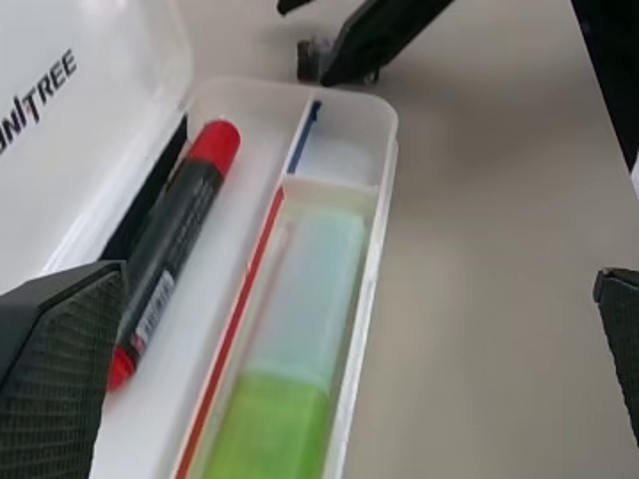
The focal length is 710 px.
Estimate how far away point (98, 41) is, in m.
0.221
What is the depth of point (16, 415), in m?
0.066
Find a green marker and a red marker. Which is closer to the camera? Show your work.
Green marker: at (285, 389), depth: about 20.0 cm
Red marker: at (171, 248), depth: about 23.1 cm
Depths: 20.0 < 23.1
Answer: green marker
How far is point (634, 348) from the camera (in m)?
0.092
